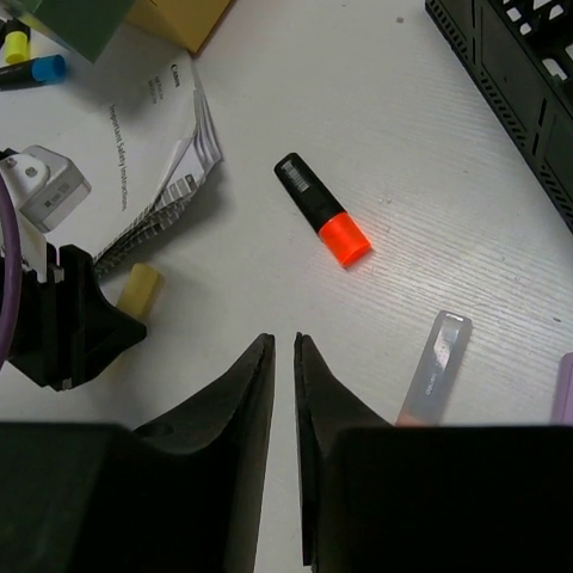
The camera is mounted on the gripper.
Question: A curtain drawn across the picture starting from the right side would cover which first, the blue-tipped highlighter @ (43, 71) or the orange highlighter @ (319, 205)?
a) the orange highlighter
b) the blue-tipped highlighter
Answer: a

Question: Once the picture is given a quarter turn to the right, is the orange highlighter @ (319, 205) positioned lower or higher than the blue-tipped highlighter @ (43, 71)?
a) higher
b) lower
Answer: b

